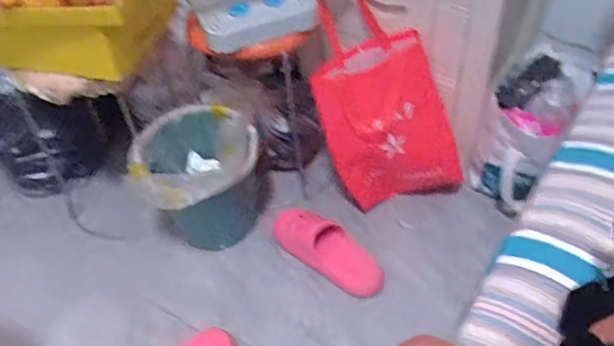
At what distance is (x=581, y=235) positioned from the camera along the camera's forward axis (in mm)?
589

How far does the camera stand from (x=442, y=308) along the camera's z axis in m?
1.089

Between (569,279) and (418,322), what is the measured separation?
0.555 m

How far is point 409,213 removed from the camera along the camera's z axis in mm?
1268

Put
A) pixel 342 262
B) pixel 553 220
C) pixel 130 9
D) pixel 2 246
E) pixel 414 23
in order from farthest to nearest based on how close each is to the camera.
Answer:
1. pixel 2 246
2. pixel 414 23
3. pixel 342 262
4. pixel 130 9
5. pixel 553 220

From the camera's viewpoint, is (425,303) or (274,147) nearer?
(425,303)

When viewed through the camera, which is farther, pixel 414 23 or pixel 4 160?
pixel 4 160

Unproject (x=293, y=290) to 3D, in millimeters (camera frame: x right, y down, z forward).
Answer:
(-27, 243, 1147)

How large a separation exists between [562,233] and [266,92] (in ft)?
3.204

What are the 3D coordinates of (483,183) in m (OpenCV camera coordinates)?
(0.401, 0.025, 1.261)

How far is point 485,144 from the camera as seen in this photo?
118.0cm

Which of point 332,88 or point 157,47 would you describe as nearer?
point 332,88

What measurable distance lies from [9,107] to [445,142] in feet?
3.427

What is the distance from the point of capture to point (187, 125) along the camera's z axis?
4.047 feet

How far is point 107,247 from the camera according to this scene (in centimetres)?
129.5

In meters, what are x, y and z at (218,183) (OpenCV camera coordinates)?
(-0.165, 0.021, 1.036)

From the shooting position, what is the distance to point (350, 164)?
3.943 feet

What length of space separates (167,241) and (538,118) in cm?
85.3

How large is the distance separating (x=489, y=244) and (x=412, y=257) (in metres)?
0.165

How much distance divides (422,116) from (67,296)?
853 mm

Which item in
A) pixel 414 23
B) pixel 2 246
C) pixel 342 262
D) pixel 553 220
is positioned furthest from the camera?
pixel 2 246

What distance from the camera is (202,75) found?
142.9cm

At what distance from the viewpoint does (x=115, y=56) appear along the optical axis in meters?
1.042
